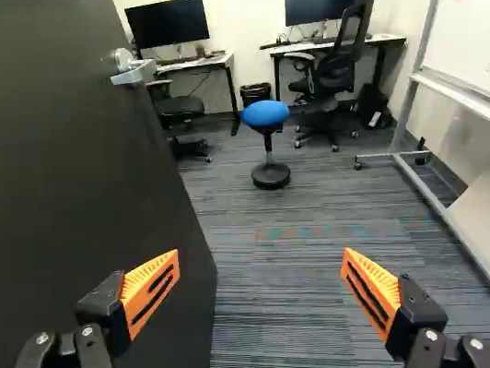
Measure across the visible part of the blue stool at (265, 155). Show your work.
True size ≈ 61.3 cm
Endpoints: (265, 100), (266, 188)
Size in the image = √((266 − 265)² + (188 − 100)²) = 88 px
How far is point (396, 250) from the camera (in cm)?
120.5
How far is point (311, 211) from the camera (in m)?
1.507
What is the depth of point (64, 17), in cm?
34.5
